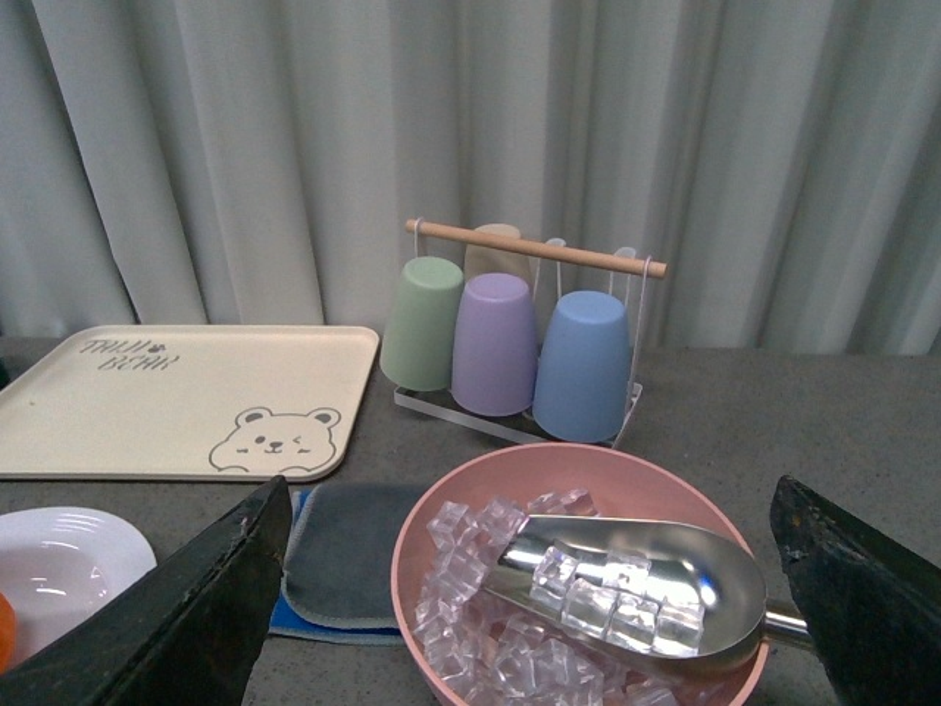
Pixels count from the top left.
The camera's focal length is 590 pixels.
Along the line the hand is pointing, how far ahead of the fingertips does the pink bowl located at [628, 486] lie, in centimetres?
~22.4 cm.

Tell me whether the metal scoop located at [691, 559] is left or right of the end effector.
Right.

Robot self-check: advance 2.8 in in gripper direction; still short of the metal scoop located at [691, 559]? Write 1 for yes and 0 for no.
1

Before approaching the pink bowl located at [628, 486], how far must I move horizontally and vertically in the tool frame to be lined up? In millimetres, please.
Right 97 mm, down 202 mm.

